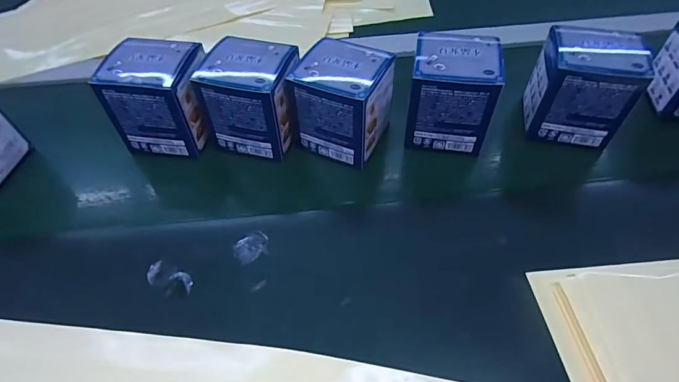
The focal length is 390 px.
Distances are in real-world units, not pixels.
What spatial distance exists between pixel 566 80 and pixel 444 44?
0.390ft

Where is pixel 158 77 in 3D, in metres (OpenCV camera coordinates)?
(-0.168, -0.105, 0.357)

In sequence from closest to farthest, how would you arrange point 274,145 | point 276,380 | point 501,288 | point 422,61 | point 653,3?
point 276,380, point 501,288, point 422,61, point 274,145, point 653,3

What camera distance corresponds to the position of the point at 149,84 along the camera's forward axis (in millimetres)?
359

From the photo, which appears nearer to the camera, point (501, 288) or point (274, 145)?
point (501, 288)

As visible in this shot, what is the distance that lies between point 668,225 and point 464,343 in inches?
12.89

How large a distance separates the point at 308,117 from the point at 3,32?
0.54 meters

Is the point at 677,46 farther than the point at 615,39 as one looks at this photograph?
Yes

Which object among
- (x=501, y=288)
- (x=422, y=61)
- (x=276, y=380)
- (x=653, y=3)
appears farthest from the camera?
(x=653, y=3)

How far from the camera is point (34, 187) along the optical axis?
42.8 centimetres

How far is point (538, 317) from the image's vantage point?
0.30 metres

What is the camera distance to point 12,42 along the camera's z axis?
0.58m

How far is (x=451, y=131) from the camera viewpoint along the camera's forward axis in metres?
0.40

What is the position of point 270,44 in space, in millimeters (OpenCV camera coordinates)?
(-70, -149, 393)

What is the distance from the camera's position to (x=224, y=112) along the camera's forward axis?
1.251ft

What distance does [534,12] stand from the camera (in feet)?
3.70

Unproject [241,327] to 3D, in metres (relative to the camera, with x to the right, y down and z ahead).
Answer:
(-0.075, 0.105, 0.298)

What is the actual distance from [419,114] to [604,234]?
262 millimetres

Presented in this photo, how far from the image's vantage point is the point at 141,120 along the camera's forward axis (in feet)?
1.27

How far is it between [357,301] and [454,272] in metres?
0.09

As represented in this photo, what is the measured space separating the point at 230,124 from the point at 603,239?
1.416 feet

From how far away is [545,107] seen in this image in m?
0.39

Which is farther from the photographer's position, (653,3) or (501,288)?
(653,3)
